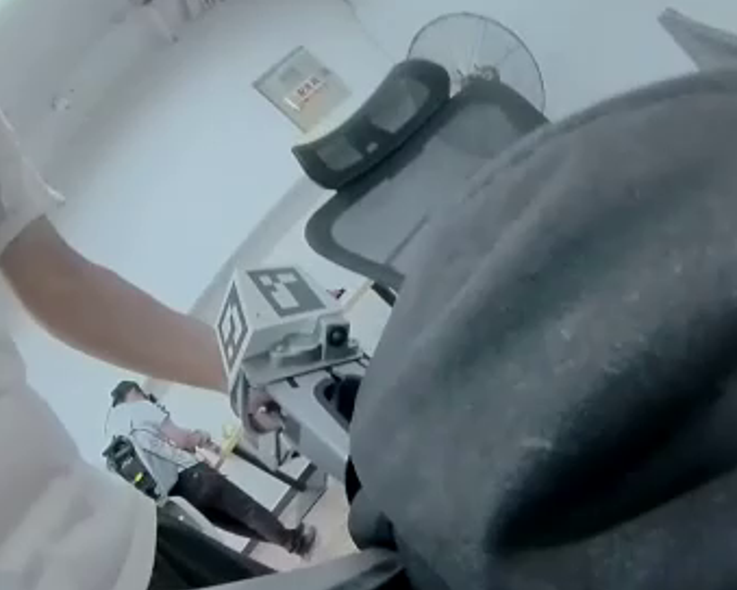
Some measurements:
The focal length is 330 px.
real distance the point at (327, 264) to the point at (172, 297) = 1.12 m.
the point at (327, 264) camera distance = 2.51 m.
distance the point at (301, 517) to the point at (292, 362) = 2.49 m.
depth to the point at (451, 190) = 0.59 m.
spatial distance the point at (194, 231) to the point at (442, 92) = 2.15 m.
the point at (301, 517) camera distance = 2.15 m.
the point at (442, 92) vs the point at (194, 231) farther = The point at (194, 231).
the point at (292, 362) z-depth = 0.26 m.
